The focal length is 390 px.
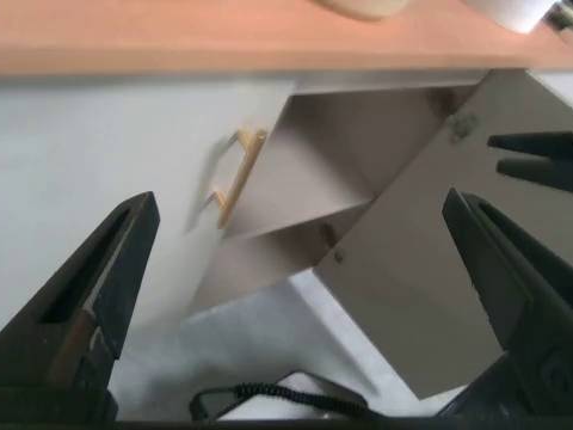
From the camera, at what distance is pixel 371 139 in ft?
2.531

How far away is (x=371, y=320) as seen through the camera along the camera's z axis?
90.9cm

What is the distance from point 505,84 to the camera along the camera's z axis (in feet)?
1.817

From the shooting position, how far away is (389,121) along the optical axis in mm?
727

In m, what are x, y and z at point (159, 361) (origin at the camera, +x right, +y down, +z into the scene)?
(-0.273, 0.314, 0.819)

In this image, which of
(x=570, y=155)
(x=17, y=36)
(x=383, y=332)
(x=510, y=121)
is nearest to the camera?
(x=17, y=36)

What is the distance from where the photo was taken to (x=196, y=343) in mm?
875

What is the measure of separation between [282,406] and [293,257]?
410mm

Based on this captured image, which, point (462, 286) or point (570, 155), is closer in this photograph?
point (570, 155)

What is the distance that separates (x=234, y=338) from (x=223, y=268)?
0.172 meters

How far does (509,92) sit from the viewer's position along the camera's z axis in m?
0.553

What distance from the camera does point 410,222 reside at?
747 mm

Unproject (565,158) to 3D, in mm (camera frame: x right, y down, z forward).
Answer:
(231, -47, 325)

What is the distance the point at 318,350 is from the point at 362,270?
269mm

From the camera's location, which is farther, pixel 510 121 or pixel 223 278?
pixel 223 278

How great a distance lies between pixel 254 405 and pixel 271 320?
1.144 ft

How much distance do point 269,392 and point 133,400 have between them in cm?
30.0

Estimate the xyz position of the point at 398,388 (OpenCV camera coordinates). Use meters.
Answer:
(0.310, 0.482, 1.074)

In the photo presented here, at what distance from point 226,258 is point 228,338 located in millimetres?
190

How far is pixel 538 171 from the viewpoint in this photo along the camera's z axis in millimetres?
324

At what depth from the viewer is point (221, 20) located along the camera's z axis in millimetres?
239

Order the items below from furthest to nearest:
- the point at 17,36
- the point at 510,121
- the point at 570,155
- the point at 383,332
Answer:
the point at 383,332 → the point at 510,121 → the point at 570,155 → the point at 17,36
